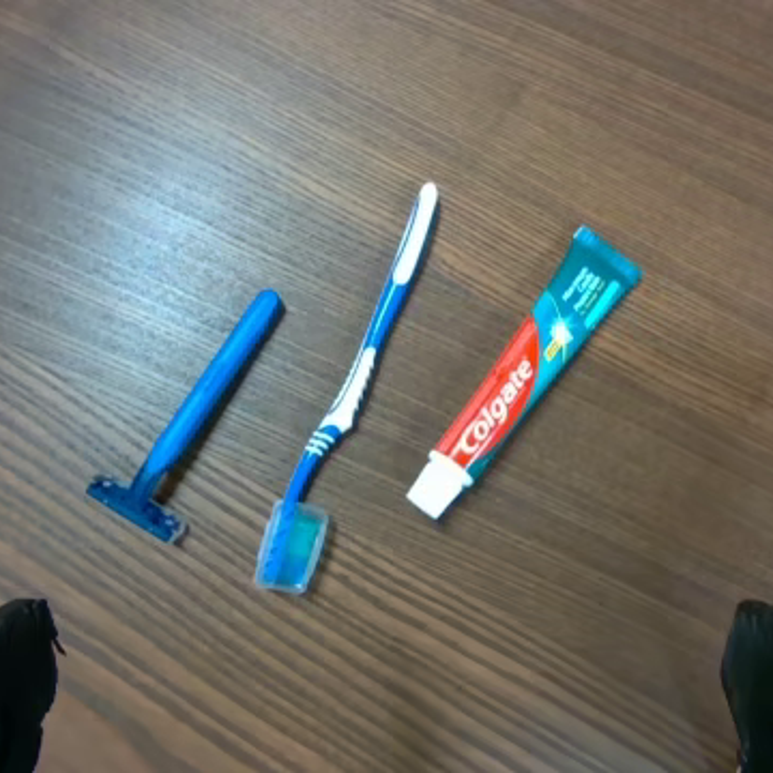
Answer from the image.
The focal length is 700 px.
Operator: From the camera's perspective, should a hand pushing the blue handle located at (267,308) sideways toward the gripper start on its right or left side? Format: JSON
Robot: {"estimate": "left"}
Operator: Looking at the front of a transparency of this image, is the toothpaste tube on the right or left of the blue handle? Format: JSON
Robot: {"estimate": "right"}
